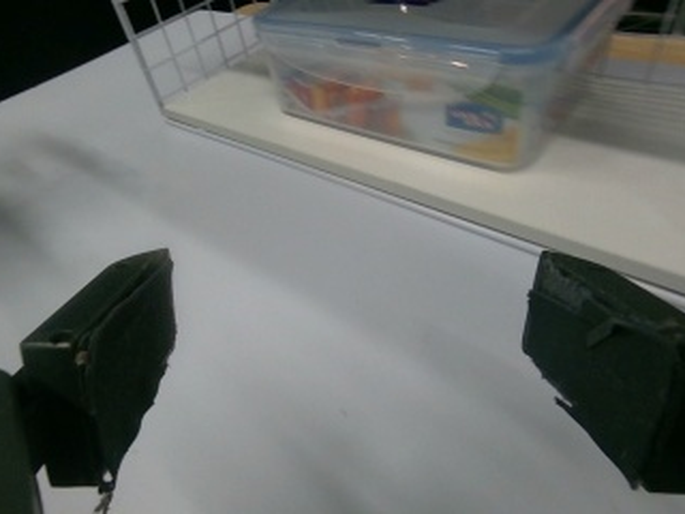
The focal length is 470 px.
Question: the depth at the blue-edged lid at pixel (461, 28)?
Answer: roughly 22.6 centimetres

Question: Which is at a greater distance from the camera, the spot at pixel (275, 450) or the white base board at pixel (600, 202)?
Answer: the white base board at pixel (600, 202)

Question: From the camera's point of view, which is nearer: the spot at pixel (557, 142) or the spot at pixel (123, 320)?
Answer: the spot at pixel (123, 320)

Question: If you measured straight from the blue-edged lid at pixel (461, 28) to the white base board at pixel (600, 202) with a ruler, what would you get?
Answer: roughly 10.7 centimetres

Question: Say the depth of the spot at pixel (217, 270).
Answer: roughly 24.9 centimetres

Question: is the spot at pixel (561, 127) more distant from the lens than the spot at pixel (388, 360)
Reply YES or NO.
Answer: YES

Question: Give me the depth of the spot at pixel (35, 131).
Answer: roughly 41.2 centimetres

